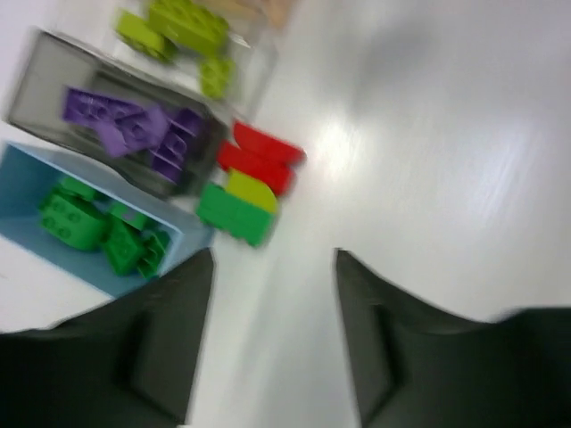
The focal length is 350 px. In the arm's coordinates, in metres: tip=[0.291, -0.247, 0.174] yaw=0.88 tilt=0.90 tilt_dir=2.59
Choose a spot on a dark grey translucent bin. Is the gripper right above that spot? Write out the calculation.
Dark grey translucent bin: at (36, 98)
Going straight down, the gripper lands at: (313, 238)
Gap right in the picture ≈ -0.226 m
Gap up in the picture ≈ 0.121 m
Picture right, in the arm's axes = (cos(yaw), sin(yaw)) = (cos(0.88), sin(0.88)) = (0.637, 0.771)
Picture up, in the arm's axes = (-sin(yaw), cos(yaw)) = (-0.771, 0.637)
Move = gap right × picture right + gap up × picture up = -0.226 × (0.637, 0.771) + 0.121 × (-0.771, 0.637) = (-0.237, -0.097) m
New position = tip + move = (0.291, -0.247) + (-0.237, -0.097) = (0.054, -0.344) m
Distance to move = √((-0.237)² + (-0.097)²) = 0.256 m
Lined up (within 0.02 m)? 0.256 ≥ 0.02, so no
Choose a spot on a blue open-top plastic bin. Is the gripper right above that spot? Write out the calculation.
Blue open-top plastic bin: at (182, 242)
Going straight down, the gripper lands at: (313, 238)
Gap right in the picture ≈ -0.089 m
Gap up in the picture ≈ 0.001 m
Picture right, in the arm's axes = (cos(yaw), sin(yaw)) = (cos(0.88), sin(0.88)) = (0.637, 0.771)
Picture up, in the arm's axes = (-sin(yaw), cos(yaw)) = (-0.771, 0.637)
Move = gap right × picture right + gap up × picture up = -0.089 × (0.637, 0.771) + 0.001 × (-0.771, 0.637) = (-0.057, -0.068) m
New position = tip + move = (0.291, -0.247) + (-0.057, -0.068) = (0.234, -0.315) m
Distance to move = √((-0.057)² + (-0.068)²) = 0.089 m
Lined up (within 0.02 m)? 0.089 ≥ 0.02, so no
